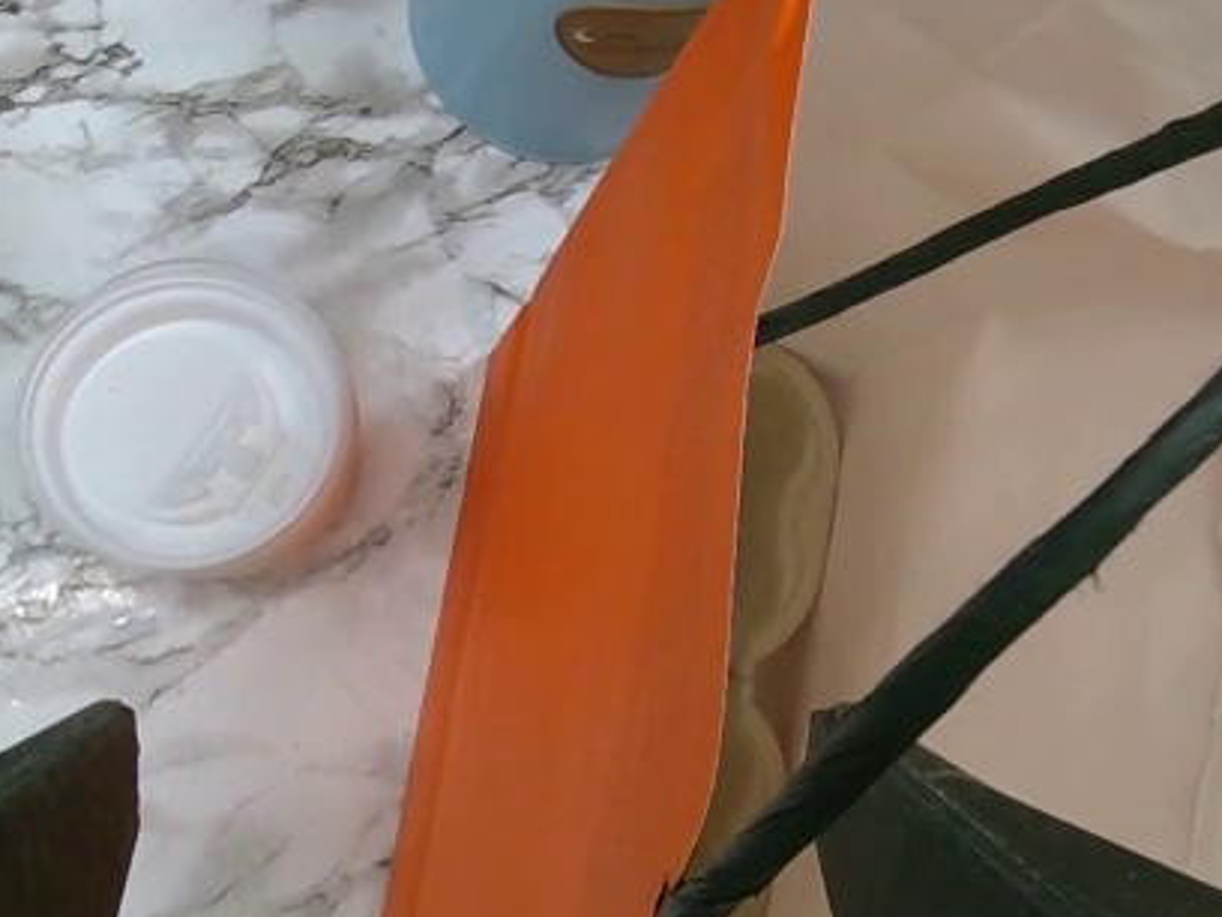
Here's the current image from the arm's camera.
Teleop here, how wide is the white lid seen at column 193, row 403 so I can set the jaws? Use metres. Number only.
0.09

